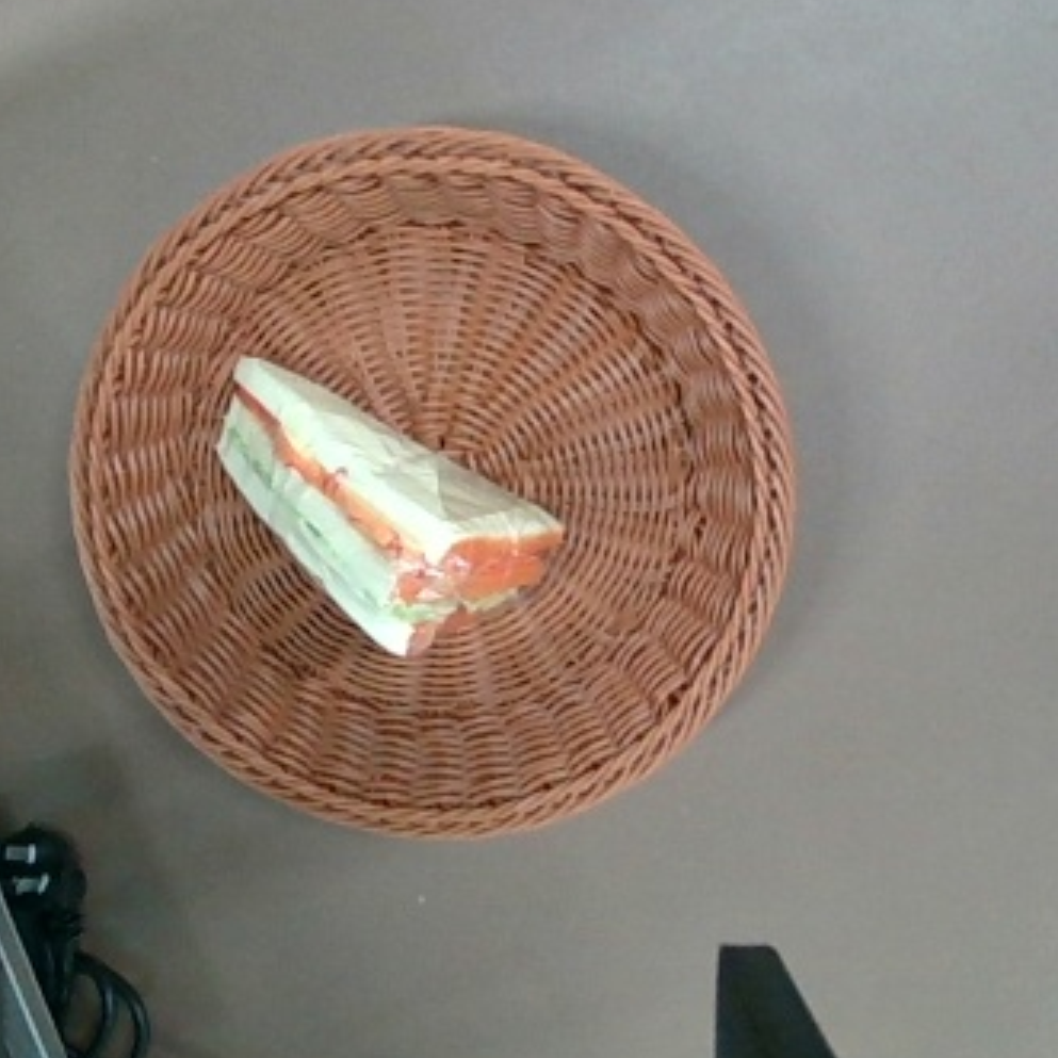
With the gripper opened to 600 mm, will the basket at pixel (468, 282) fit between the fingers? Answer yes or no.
Yes.
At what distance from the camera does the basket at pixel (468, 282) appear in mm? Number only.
519
